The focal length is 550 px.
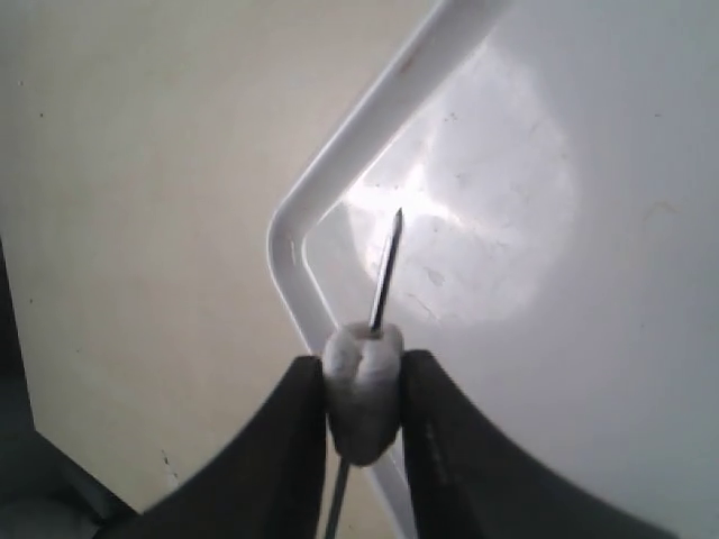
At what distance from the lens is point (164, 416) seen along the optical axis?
0.41m

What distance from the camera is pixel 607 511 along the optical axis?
6.3 cm

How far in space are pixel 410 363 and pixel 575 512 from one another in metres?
0.05

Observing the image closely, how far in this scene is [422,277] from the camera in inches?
8.49

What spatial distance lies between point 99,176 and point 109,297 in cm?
9.8

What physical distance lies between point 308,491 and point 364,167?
6.18 inches

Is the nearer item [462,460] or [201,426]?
[462,460]

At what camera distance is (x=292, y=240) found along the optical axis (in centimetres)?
26.7

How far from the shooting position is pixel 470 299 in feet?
0.66

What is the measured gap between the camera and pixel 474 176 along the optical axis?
0.19 metres

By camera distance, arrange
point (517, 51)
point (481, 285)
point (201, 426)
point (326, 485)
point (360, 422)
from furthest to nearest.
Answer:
point (201, 426) → point (326, 485) → point (481, 285) → point (517, 51) → point (360, 422)

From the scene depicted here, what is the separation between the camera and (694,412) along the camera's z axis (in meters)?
0.15

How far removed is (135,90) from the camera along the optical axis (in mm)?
369

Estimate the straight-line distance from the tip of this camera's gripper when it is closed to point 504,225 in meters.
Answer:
0.09

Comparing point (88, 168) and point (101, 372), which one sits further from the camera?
point (101, 372)

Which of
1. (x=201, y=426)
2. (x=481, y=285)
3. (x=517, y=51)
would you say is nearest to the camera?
(x=517, y=51)

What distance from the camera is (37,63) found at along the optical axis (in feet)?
1.62

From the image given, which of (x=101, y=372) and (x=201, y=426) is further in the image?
(x=101, y=372)

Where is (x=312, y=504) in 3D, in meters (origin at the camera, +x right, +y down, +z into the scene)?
(-0.008, 0.044, 0.095)

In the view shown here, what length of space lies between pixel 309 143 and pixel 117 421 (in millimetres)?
360

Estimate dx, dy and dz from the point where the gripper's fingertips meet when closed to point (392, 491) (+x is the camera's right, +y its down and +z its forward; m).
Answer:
(0.013, 0.072, 0.121)

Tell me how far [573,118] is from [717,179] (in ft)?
0.14

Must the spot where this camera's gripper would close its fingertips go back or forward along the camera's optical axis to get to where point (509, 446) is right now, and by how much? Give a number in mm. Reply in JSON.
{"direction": "back", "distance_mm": 40}

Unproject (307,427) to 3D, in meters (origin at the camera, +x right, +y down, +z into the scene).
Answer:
(-0.008, 0.029, 0.090)

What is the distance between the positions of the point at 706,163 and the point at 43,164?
0.54 meters

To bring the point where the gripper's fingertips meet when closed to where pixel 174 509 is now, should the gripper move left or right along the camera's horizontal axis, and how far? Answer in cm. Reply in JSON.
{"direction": "left", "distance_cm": 2.3}

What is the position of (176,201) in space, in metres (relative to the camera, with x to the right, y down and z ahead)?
(-0.115, -0.029, 0.352)
